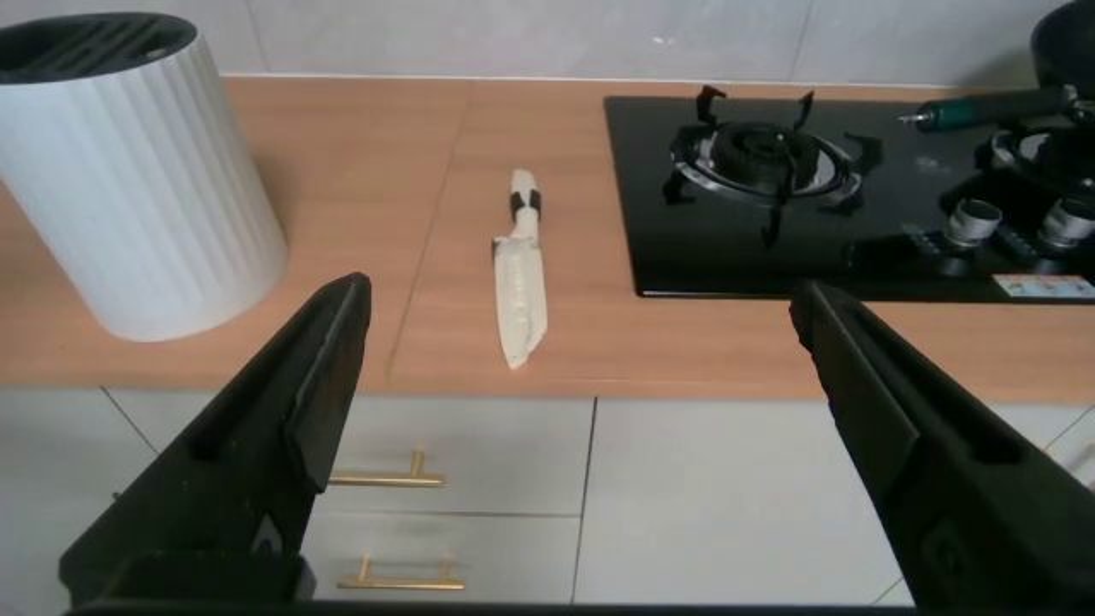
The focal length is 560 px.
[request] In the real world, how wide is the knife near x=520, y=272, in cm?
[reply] 4.4
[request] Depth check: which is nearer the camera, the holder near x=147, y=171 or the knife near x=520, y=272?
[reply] holder
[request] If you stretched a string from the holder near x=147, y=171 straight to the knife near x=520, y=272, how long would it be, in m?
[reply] 0.280
